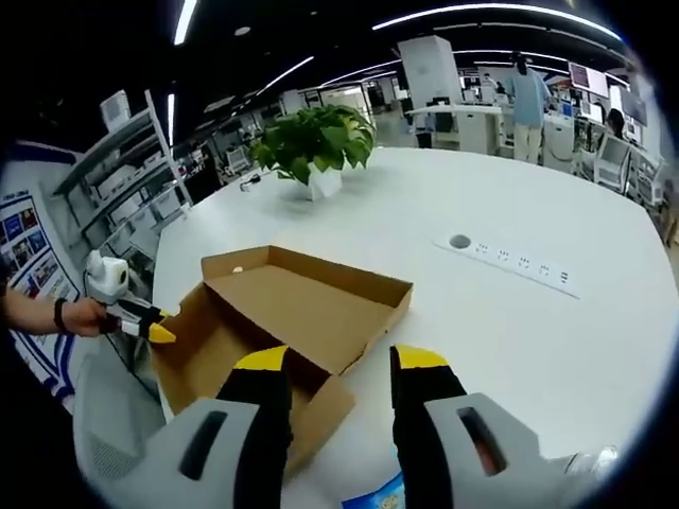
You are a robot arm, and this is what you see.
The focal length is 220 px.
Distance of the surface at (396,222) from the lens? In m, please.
0.472 m
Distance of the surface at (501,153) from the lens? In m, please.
2.179 m
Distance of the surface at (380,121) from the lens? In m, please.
4.808 m
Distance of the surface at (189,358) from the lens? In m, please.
0.278 m
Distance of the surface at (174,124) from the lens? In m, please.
3.708 m
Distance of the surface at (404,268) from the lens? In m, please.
0.358 m
